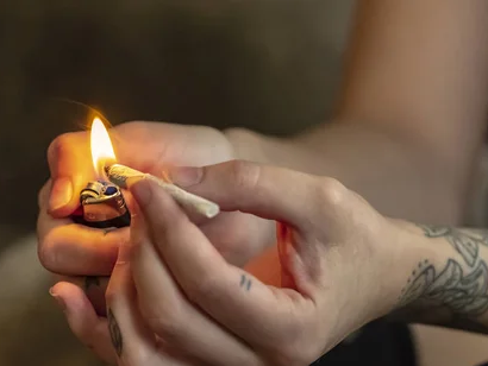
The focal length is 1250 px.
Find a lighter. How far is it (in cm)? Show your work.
Location: (102, 207)
Edges: (81, 197), (129, 219)
Apparent size = √((129 - 81)² + (219 - 197)²) = 53 px
True size ≈ 2.4 cm
Depth = focal length · true size / apparent size = 1250 · 2.4 / 53 = 56.6 cm
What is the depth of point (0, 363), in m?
0.786
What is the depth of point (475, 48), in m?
0.789
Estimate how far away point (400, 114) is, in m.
0.781
